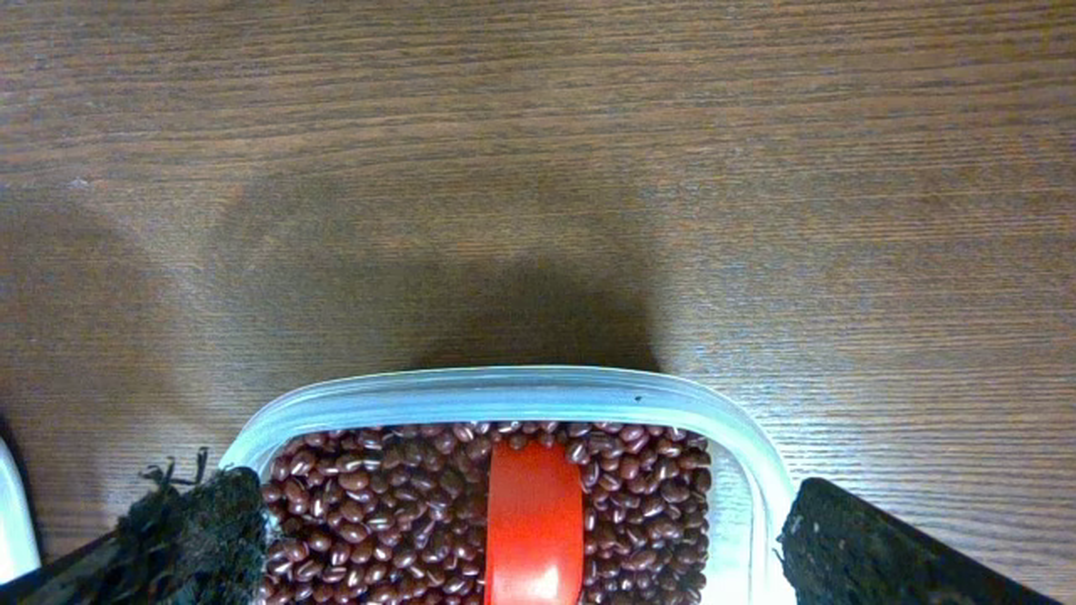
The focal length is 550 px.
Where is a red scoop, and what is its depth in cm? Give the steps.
Pixel: (537, 503)
Edges: (488, 524), (582, 524)
Size in pixels = 582 − 488 = 94 px
True size ≈ 2.9 cm
Distance from the camera = focal length × true size ÷ size in pixels = 550 × 2.9 ÷ 94 = 17.0 cm
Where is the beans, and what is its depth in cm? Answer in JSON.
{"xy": [372, 503], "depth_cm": 16.3}
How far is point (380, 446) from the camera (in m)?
0.16
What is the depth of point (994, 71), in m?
0.18
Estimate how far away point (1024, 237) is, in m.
0.19
